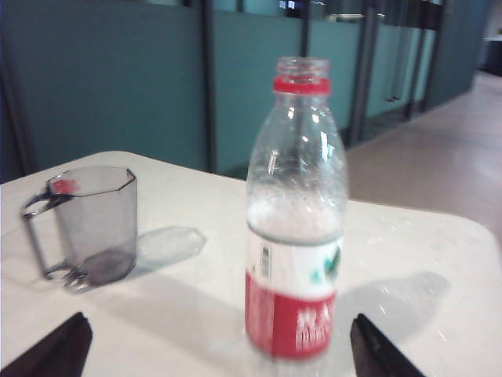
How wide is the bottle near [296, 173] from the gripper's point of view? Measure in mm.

60 millimeters.

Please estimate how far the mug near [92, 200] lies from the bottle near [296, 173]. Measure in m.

0.209 meters.

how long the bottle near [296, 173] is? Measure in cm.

18.6 centimeters.

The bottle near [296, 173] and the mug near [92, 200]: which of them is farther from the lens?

The mug.

